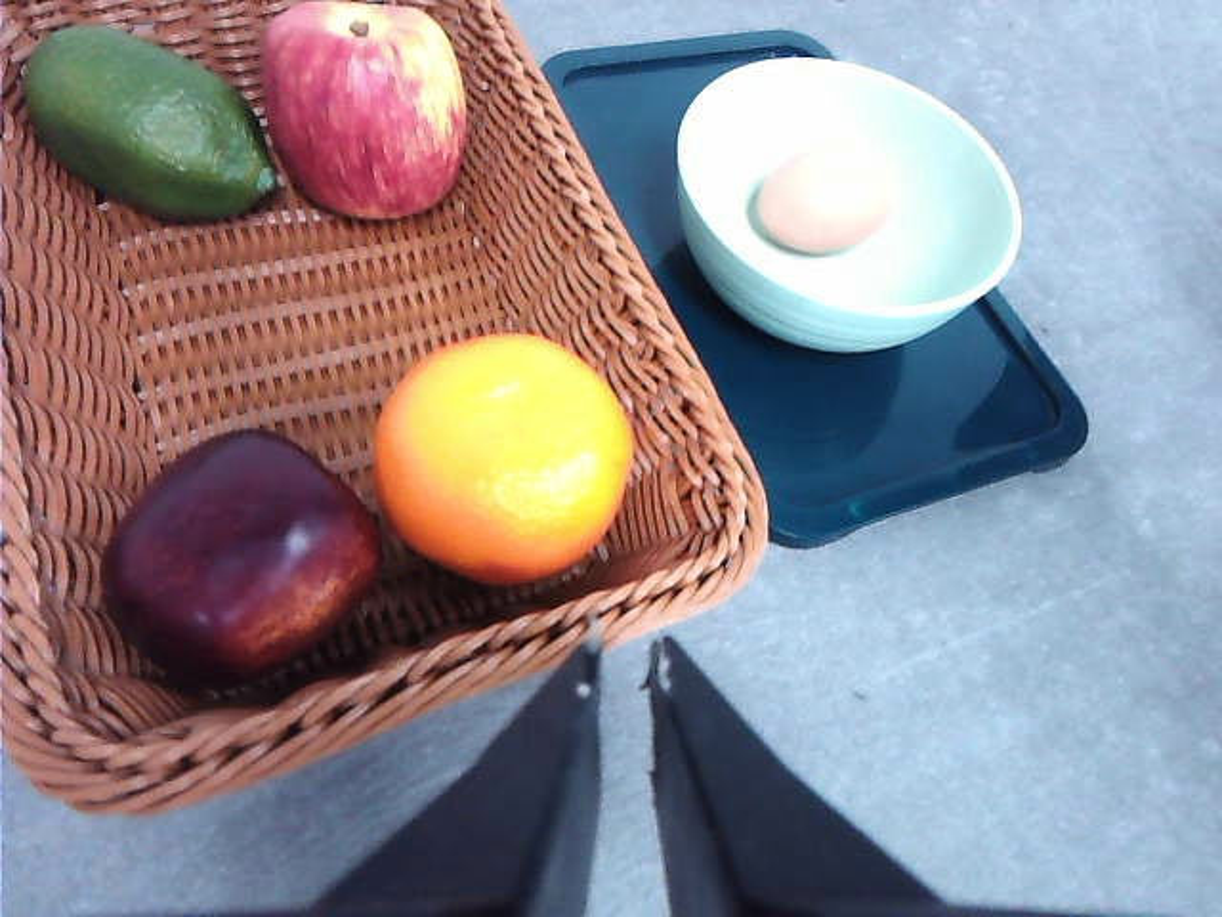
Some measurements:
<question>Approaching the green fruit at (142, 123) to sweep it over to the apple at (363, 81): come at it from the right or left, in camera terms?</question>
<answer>Left.</answer>
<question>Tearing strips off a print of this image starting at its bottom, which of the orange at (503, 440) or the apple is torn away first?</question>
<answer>The orange.</answer>
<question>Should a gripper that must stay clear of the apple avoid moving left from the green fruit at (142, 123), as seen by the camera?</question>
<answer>No.</answer>
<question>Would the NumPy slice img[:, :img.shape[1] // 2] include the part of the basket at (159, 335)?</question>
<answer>Yes.</answer>
